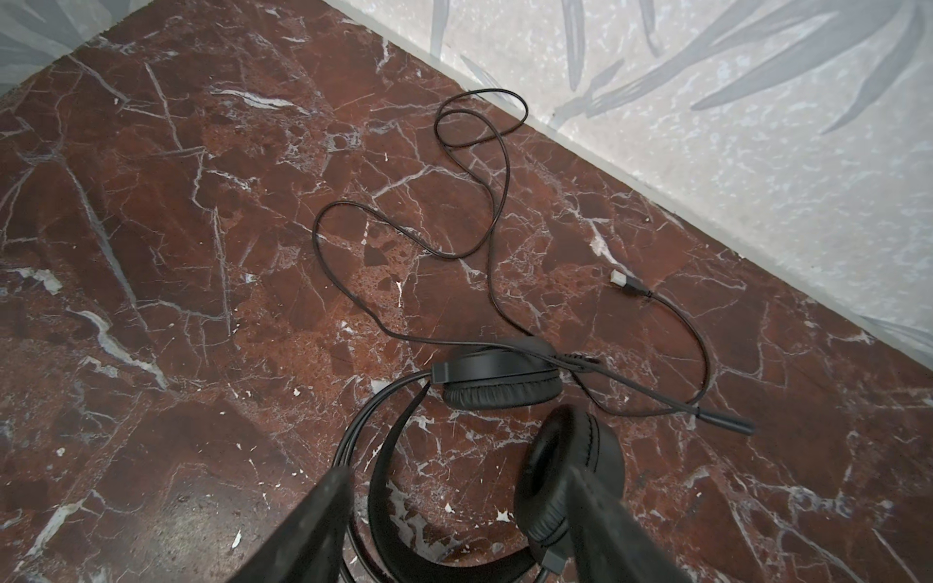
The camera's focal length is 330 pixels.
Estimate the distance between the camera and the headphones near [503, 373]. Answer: I'd say 24.0 centimeters.
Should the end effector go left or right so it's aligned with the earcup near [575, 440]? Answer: Right!
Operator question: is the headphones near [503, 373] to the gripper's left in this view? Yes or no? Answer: no
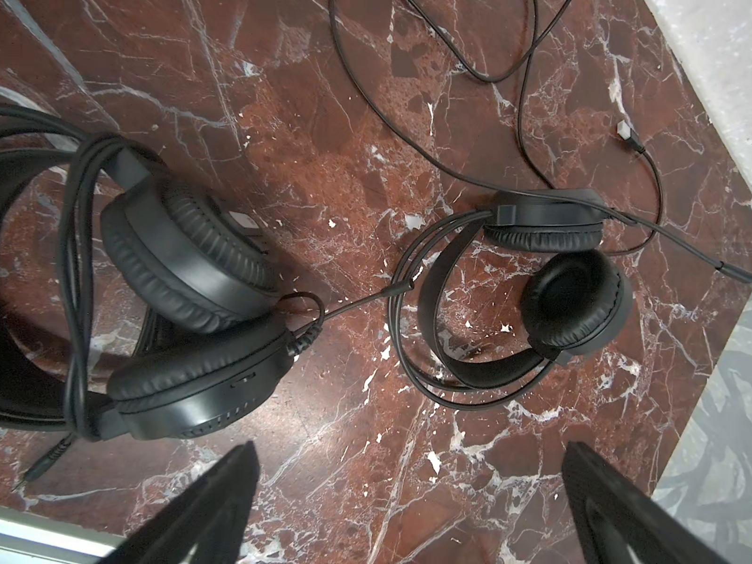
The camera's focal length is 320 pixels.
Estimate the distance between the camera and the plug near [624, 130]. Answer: I'd say 37.8 centimeters.
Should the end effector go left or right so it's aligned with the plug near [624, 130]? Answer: Right!
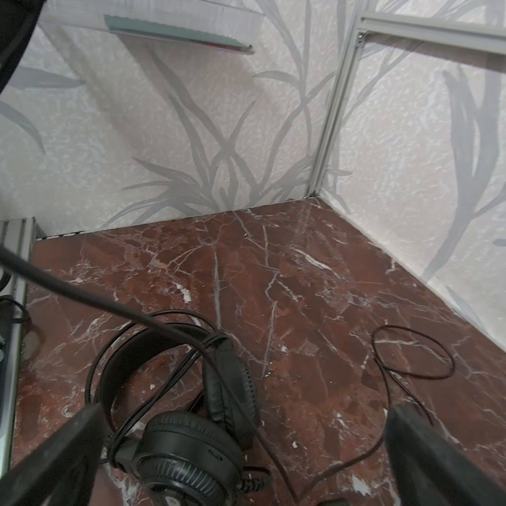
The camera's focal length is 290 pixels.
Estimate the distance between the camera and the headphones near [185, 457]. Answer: I'd say 23.5 centimeters.
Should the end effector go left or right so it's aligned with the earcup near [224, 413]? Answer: Left!
